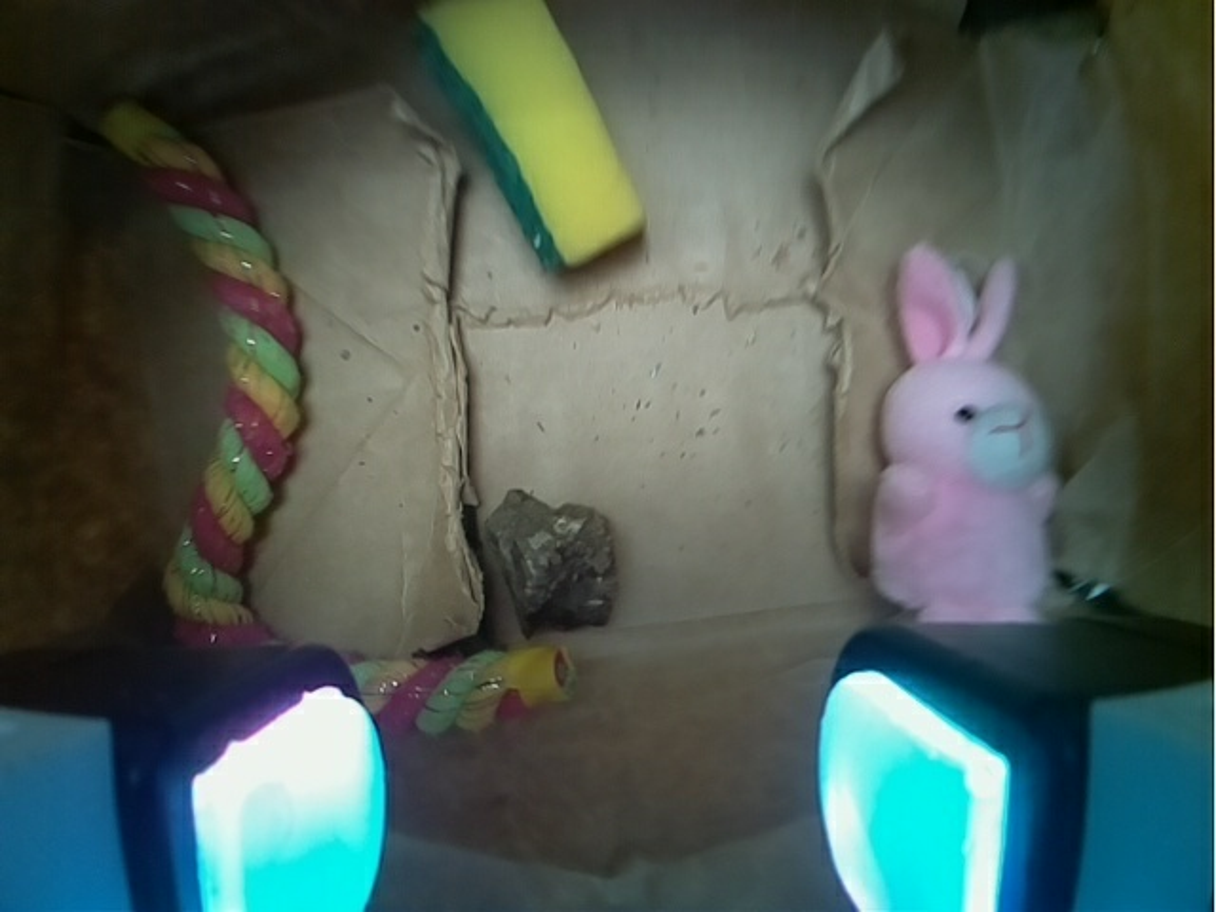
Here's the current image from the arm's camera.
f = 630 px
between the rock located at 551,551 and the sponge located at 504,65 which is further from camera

the rock

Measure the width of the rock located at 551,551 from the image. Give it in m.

0.032m

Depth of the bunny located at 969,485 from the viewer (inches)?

5.5in

